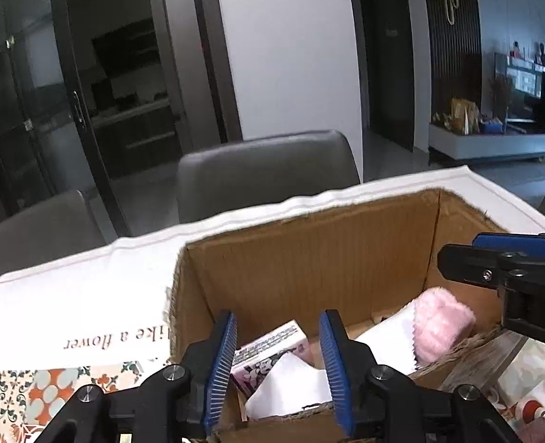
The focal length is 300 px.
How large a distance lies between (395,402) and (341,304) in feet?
0.701

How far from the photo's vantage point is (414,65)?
2.170 metres

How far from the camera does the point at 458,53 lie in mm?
1878

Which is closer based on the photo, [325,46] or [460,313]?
[460,313]

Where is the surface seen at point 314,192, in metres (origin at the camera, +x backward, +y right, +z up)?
(-0.581, 0.084, 0.058)

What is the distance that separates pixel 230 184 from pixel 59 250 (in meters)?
0.417

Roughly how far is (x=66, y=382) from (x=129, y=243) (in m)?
0.299

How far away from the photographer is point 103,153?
2842 millimetres

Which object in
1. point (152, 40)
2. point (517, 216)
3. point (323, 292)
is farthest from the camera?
point (152, 40)

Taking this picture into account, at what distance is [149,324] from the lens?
0.338 m

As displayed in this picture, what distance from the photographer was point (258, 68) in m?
1.137

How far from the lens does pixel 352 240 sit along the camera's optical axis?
235 mm

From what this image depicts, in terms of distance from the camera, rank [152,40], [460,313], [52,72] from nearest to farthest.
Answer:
[460,313], [52,72], [152,40]

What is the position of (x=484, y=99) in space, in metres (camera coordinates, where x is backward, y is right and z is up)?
(-2.107, 2.017, 1.224)

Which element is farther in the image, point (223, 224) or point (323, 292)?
point (223, 224)

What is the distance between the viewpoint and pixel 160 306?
364 millimetres

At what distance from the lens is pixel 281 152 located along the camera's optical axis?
1.877 ft

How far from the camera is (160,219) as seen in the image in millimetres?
2062

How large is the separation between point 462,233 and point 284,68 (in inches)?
45.79

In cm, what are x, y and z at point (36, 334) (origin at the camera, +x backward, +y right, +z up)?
(-33.2, -38.1, -17.1)

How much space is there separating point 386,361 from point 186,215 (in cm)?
47.0

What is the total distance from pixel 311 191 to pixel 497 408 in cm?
48.8

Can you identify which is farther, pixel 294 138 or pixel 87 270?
pixel 294 138
